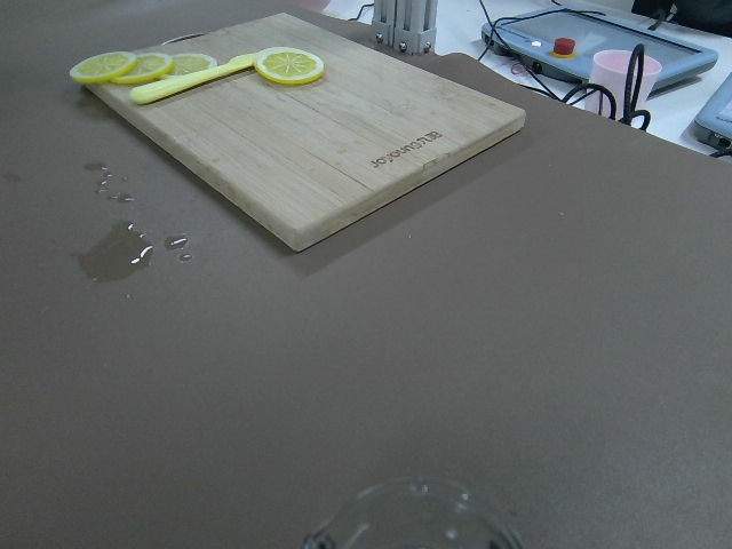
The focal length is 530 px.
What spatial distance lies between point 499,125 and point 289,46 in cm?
23.8

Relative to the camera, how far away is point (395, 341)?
0.271 m

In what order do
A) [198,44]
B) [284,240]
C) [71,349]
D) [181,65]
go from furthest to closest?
1. [198,44]
2. [181,65]
3. [284,240]
4. [71,349]

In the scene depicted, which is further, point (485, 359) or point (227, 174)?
point (227, 174)

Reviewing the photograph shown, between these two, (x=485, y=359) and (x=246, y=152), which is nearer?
(x=485, y=359)

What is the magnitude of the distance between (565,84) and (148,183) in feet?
2.026

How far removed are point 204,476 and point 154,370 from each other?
2.52 inches

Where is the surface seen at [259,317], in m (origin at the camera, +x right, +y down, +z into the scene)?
(-0.058, 0.024, 0.282)

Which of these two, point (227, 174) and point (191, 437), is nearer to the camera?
point (191, 437)

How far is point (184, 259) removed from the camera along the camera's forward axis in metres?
0.315

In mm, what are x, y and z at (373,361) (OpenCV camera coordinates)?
(3, 44, 262)

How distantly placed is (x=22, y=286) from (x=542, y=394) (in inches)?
11.17

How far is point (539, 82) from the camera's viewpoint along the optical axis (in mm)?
767

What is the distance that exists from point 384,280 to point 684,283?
0.574 feet

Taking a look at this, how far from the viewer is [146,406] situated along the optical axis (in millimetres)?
240

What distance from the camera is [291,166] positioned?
362 millimetres

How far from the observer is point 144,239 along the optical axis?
32.8cm

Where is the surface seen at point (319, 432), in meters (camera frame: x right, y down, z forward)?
(-0.021, 0.070, 0.232)

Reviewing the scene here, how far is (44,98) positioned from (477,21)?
769 mm

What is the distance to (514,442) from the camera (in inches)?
9.10

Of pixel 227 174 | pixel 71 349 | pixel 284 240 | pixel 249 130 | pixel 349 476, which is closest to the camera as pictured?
pixel 349 476

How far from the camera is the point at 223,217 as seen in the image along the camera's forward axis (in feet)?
1.131

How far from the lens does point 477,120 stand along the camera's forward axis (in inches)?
16.38
